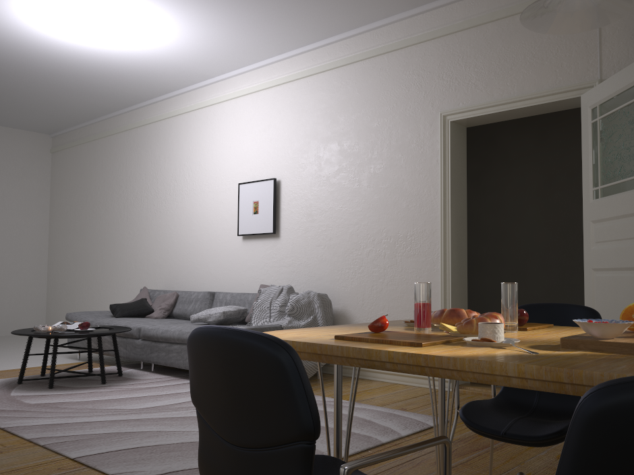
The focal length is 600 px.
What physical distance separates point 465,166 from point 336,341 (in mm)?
3846

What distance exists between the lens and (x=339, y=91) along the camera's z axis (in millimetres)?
5699

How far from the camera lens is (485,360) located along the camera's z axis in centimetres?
110

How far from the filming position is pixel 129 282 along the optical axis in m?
8.10

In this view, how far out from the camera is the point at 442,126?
4860 mm

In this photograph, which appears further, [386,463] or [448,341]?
[386,463]

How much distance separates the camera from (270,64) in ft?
21.0

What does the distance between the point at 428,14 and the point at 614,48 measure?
5.35 ft

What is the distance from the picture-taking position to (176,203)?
24.5 feet

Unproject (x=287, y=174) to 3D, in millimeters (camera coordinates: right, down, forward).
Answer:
(-298, -646, 6127)

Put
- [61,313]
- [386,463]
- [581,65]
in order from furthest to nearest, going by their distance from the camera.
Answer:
[61,313] > [581,65] > [386,463]

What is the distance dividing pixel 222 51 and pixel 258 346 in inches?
221

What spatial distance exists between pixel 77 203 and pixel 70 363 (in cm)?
365

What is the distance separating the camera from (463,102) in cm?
477

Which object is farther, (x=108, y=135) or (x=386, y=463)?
(x=108, y=135)

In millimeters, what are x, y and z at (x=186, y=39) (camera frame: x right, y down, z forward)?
(-1263, -1922, 5882)

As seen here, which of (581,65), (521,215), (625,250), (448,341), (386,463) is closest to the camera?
(448,341)

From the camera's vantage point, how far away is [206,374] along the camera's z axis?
118 cm

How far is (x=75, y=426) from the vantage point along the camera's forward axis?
3591 mm

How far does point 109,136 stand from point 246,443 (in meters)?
8.30

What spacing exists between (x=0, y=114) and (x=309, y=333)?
8696 millimetres

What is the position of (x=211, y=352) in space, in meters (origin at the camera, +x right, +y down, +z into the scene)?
(-0.20, 0.22, 1.15)

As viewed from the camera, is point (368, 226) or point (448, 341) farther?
point (368, 226)
